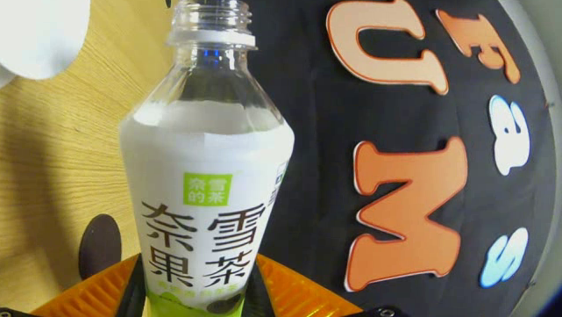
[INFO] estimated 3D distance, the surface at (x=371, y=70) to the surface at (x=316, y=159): 0.265 metres.
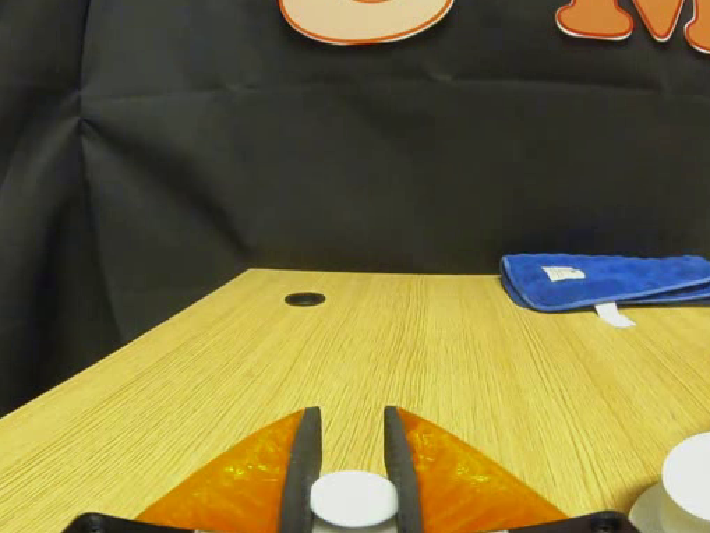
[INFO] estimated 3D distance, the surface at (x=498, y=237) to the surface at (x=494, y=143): 0.165 metres.
